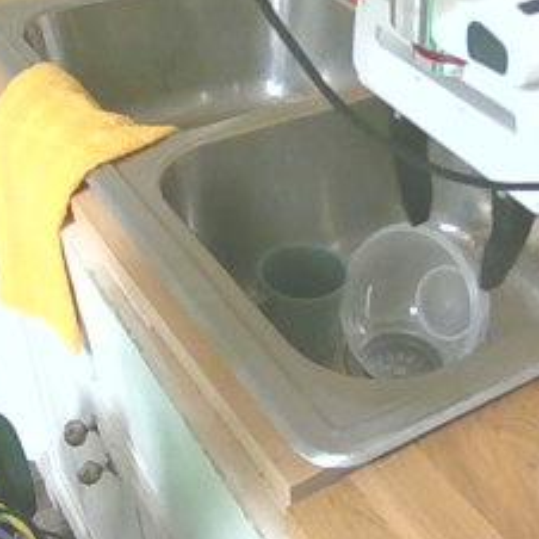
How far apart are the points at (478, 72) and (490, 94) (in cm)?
2.3
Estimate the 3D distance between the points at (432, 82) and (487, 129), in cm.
5.4
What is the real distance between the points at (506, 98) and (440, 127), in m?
0.071
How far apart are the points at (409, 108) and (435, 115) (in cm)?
2.9
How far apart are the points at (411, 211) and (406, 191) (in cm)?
1.6
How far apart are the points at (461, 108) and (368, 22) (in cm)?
10.1
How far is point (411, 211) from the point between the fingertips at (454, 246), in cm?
4.2
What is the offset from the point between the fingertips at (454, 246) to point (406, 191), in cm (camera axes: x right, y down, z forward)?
-3.2, -3.9, 1.1
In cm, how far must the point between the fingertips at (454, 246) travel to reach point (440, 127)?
10.4
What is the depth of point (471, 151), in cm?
55.7
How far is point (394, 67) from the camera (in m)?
0.601
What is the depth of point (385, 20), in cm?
59.1
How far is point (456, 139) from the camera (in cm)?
56.6
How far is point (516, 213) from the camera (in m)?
0.568
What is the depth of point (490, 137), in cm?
53.5
